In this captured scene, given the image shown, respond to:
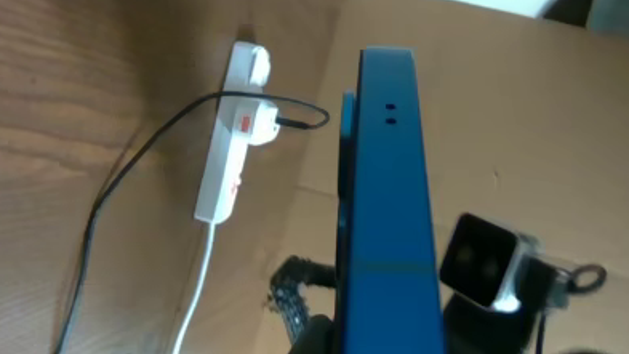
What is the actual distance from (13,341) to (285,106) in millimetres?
520

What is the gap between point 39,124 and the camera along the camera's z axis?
339mm

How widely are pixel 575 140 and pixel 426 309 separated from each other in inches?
35.53

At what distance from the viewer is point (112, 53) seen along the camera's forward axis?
15.25 inches

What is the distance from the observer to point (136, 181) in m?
0.468

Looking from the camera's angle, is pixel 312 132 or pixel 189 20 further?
pixel 312 132

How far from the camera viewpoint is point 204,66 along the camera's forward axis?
0.523m

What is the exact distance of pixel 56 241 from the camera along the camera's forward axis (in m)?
0.388

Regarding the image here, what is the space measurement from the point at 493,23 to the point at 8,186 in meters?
0.798

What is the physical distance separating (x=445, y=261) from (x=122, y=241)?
0.309m

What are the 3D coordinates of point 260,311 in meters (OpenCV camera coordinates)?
(-0.100, 0.256, 1.021)

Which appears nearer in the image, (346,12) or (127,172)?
(127,172)

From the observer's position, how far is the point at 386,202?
83 mm

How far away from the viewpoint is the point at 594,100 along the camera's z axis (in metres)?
0.841

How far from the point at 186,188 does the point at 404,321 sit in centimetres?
51.8

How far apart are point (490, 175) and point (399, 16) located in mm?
333

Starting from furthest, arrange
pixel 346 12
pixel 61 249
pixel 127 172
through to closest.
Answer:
pixel 346 12, pixel 127 172, pixel 61 249

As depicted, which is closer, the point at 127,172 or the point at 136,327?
the point at 127,172

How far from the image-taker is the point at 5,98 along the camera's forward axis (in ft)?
1.016

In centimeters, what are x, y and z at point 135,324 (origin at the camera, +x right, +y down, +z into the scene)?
(-17.5, 14.5, 54.0)

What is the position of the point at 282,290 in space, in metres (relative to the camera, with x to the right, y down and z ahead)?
(-0.014, 0.054, 0.255)

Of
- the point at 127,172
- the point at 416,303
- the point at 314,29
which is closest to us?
the point at 416,303

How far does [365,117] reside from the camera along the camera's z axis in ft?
0.326
